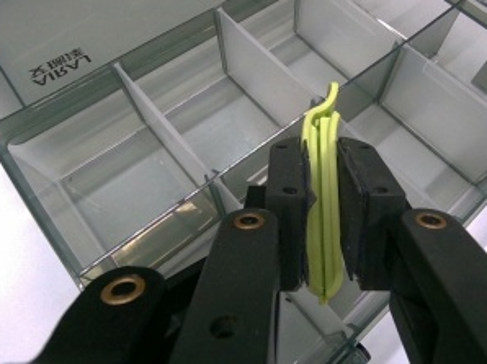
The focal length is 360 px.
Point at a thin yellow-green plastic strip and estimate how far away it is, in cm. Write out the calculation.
Position in the image: (321, 124)
Endpoints: (320, 105), (325, 302)
Apparent size = √((325 - 320)² + (302 - 105)²) = 197 px
Physical size ≈ 5.1 cm
Distance from the camera = focal length · physical size / apparent size = 360 · 5.1 / 197 = 9.3 cm
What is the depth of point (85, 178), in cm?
15.5
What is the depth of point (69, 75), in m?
0.16
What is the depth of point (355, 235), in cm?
8.2
